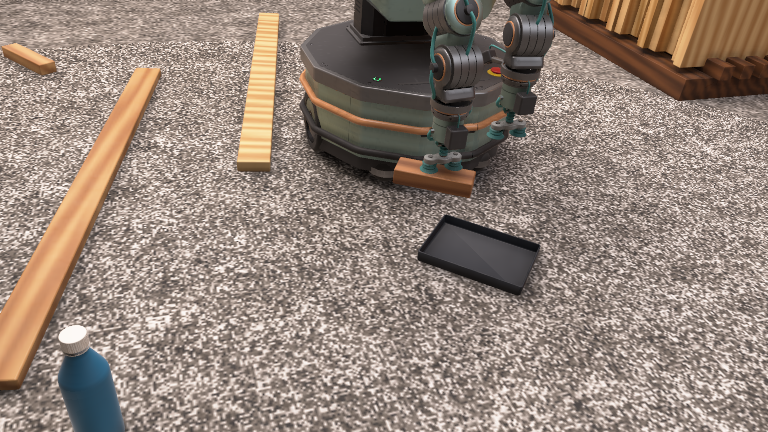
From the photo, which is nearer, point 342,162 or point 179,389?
point 179,389

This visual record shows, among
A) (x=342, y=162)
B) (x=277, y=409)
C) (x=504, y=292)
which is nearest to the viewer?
(x=277, y=409)

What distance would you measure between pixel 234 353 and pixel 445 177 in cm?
46.4

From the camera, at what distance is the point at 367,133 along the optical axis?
1408 millimetres

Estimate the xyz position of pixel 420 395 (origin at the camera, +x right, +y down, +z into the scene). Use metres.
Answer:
(0.058, 0.286, 0.965)

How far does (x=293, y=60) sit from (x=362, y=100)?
0.872 m

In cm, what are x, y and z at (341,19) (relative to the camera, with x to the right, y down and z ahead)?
(-18.0, -83.1, 256.5)

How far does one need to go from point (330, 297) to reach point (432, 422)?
319mm

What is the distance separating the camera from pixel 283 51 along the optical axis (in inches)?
86.36

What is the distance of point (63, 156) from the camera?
1475 millimetres

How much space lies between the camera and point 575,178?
5.218ft

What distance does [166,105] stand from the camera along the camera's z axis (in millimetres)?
1752

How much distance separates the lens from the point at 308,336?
1.051 m

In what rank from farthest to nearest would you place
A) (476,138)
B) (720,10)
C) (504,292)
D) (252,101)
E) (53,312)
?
(720,10) > (252,101) > (476,138) > (504,292) > (53,312)

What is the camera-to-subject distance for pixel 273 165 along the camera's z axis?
1.521 meters

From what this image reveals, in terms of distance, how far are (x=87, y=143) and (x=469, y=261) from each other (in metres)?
1.008

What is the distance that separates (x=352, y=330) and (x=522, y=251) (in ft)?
1.441

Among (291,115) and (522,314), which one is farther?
(291,115)

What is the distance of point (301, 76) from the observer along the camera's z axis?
5.120 feet

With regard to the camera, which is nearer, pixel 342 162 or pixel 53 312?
pixel 53 312

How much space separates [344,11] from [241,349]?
1.997 metres

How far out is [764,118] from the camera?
2036mm

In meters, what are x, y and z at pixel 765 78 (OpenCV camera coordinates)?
(1.371, -0.494, 2.181)
